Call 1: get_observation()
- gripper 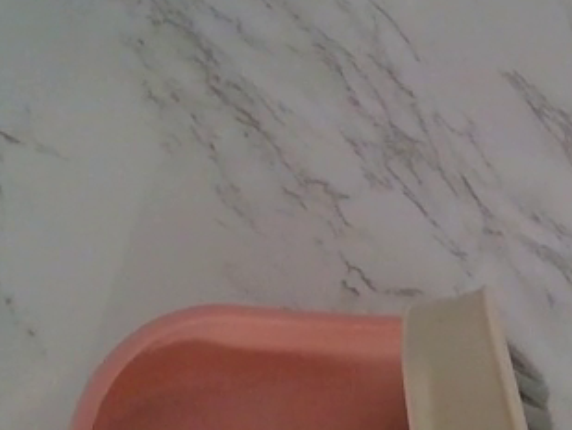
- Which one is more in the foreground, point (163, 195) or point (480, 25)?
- Point (163, 195) is in front.
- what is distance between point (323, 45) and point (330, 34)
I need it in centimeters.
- My estimate is 0.8 centimeters.
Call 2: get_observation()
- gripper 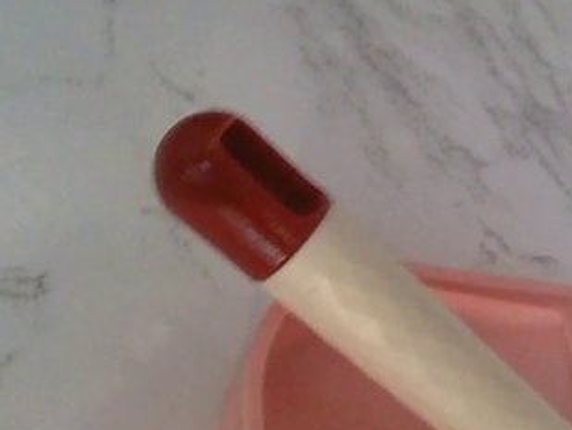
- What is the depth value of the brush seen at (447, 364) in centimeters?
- Estimated at 14.6 centimeters.
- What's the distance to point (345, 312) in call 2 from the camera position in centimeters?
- Roughly 14.2 centimeters from the viewpoint.
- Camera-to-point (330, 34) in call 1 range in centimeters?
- 28.1 centimeters from the camera.
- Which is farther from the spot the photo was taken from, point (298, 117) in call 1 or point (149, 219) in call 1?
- Point (298, 117) in call 1 is further.
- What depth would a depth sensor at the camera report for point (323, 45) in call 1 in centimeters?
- Point (323, 45) in call 1 sits about 27.6 centimeters away.
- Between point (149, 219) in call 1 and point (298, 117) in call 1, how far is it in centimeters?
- Looks like 7.0 centimeters.
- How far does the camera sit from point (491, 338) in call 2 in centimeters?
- Point (491, 338) in call 2 sits about 20.7 centimeters away.
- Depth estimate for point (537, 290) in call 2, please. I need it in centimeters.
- It's about 21.0 centimeters away.
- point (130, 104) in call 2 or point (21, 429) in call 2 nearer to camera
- Point (21, 429) in call 2 is in front.
